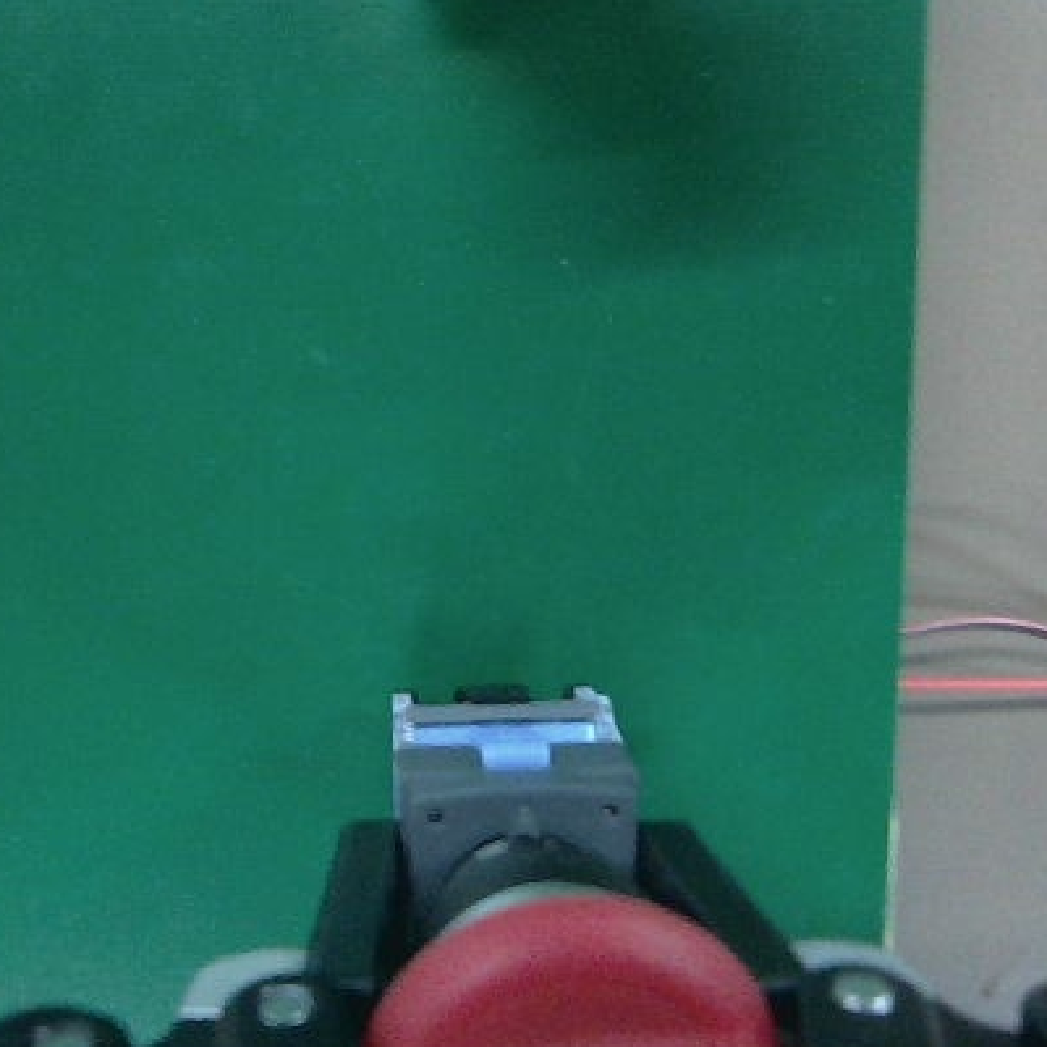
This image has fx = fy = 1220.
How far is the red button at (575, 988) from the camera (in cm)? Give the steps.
True size ~ 3.6 cm
Edge pixels: (391, 988), (757, 988)
Apparent size = 757 - 391 = 366 px
Depth = focal length * true size / apparent size = 1220 * 3.6 / 366 = 12.0 cm
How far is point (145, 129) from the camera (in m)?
0.169
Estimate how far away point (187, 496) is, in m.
0.176
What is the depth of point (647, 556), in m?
0.179
